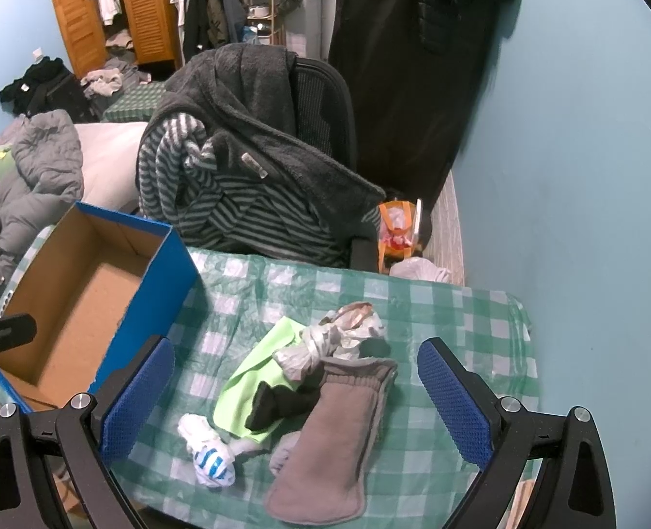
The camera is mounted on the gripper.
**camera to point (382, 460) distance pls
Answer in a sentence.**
The depth is 29.8 centimeters.

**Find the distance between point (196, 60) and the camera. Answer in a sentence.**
Point (196, 60) sits about 45.5 centimeters away.

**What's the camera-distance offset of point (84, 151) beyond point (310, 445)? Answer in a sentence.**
My estimate is 72.6 centimeters.

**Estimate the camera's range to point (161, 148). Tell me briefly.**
Somewhere near 47.2 centimeters.

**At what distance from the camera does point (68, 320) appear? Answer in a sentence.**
I'd estimate 34.7 centimeters.

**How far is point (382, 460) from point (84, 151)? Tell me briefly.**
Close to 155.8 centimeters.

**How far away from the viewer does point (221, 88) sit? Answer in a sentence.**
The camera is 46.6 centimeters from point (221, 88).

